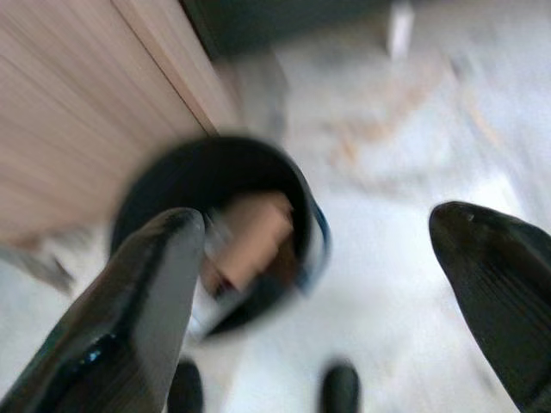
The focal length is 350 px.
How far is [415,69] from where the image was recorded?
0.806 metres

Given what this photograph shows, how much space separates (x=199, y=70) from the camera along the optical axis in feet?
1.733

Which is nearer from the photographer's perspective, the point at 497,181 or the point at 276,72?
the point at 497,181

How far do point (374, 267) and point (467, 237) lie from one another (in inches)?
24.25

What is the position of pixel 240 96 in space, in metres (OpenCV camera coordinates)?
(-0.084, -0.257, 0.864)

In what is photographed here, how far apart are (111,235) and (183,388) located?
1.134 ft

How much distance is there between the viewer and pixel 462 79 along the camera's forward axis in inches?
30.64

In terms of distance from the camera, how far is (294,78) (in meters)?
0.848

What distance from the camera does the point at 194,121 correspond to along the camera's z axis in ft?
1.784

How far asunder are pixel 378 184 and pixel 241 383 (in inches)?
18.75

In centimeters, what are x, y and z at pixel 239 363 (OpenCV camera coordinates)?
(-6.7, 31.4, 66.9)

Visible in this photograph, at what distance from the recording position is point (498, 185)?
26.59 inches

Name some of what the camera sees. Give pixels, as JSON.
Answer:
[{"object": "bin", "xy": [164, 185]}]

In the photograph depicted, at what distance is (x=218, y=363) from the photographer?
26.67 inches

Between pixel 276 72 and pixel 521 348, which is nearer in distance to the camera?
pixel 521 348

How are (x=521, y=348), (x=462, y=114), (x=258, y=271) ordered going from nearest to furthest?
(x=521, y=348) → (x=258, y=271) → (x=462, y=114)

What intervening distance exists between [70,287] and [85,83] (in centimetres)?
58.7

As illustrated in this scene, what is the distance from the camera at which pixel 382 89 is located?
2.639 ft
